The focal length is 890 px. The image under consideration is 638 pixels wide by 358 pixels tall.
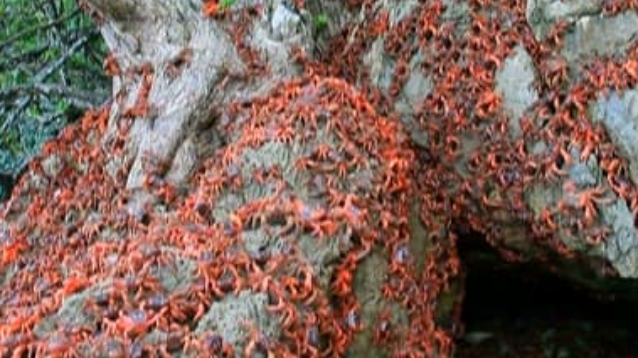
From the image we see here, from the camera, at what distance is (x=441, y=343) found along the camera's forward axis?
165 inches

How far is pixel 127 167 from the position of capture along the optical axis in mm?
4465

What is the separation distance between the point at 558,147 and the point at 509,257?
2.86 feet

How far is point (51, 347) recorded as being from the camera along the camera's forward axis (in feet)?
9.38

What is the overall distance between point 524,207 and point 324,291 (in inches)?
45.0

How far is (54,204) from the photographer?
4.69 metres

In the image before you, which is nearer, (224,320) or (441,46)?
(224,320)

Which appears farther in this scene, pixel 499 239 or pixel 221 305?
pixel 499 239

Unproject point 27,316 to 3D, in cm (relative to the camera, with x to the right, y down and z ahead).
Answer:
(-98, 47, 307)

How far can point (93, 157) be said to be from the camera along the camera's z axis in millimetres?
4764

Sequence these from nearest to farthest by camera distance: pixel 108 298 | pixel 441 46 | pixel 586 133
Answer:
pixel 108 298 < pixel 586 133 < pixel 441 46

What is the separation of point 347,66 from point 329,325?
6.58ft

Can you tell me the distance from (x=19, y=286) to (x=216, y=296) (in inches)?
48.9

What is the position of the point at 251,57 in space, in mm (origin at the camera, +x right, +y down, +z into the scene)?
(-347, -626, 4596)

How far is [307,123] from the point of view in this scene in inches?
156

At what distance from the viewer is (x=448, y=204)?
442 cm

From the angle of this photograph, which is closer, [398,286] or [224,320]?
[224,320]

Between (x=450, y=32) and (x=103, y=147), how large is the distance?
189cm

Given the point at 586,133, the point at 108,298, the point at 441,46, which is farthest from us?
the point at 441,46

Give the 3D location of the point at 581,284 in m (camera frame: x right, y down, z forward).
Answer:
(1.44, 0.58, 4.83)

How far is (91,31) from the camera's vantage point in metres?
7.74

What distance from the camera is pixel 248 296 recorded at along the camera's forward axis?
3.21 m

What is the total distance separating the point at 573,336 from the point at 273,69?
247cm
